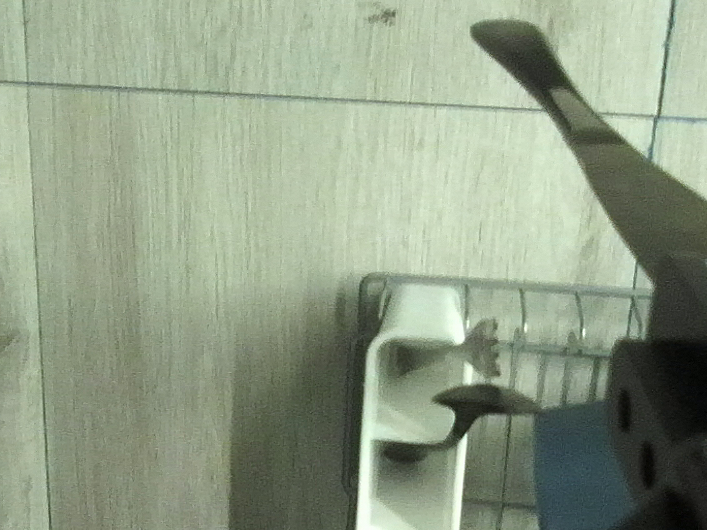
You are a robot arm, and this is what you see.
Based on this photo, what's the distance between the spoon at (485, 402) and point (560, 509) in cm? 6.1 centimeters.
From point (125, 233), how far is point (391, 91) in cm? 15.8 centimeters.
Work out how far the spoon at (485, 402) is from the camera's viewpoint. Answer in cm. 49.4 centimeters.
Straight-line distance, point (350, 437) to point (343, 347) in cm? 5.0 centimeters.
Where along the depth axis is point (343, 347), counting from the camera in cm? 56.9 centimeters.
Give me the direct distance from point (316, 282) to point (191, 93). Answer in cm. 11.4 centimeters.
